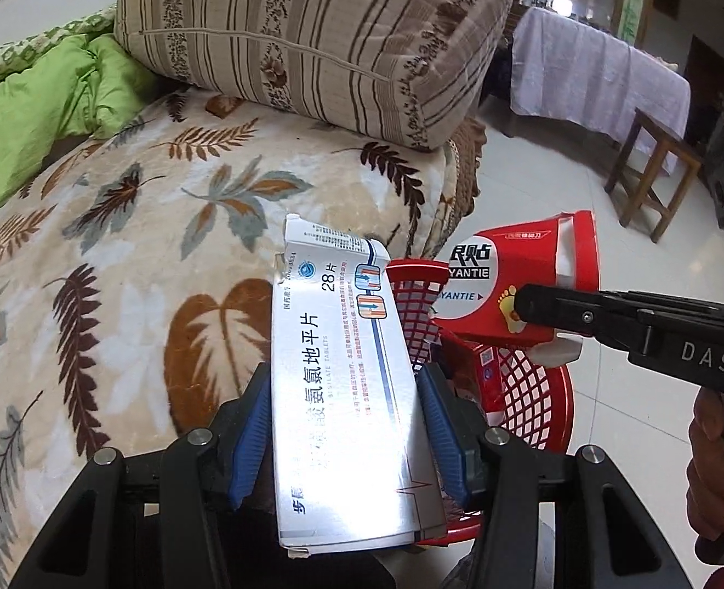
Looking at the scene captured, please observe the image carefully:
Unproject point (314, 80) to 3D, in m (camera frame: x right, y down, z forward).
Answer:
(-0.062, -0.290, 0.389)

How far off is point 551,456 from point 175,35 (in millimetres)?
739

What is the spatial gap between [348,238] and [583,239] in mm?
108

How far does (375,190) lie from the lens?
35.8 centimetres

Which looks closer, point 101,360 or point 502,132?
point 101,360

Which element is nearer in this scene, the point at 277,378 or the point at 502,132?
the point at 277,378

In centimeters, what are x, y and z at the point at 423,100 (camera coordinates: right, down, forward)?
(7.1, -21.7, 33.0)

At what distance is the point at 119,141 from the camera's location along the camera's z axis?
43.1cm

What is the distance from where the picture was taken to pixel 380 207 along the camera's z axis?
346 mm

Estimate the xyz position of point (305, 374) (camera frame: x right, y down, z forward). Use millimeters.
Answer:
(-18, 26, 106)

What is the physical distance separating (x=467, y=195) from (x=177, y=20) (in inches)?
25.29

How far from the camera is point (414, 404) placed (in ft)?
0.355

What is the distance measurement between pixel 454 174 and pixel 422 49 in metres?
0.218

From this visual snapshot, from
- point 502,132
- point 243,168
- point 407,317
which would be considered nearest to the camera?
point 407,317

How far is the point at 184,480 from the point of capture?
0.058 m

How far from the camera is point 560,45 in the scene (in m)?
1.052

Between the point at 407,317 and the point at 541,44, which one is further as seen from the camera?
the point at 541,44

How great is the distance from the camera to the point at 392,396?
10.9 centimetres

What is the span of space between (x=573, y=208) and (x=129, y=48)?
1.552m

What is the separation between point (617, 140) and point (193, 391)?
196.4 cm

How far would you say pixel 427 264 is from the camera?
26.9 centimetres

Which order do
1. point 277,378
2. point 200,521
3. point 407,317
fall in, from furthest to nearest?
point 407,317, point 277,378, point 200,521

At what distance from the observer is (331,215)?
321 millimetres
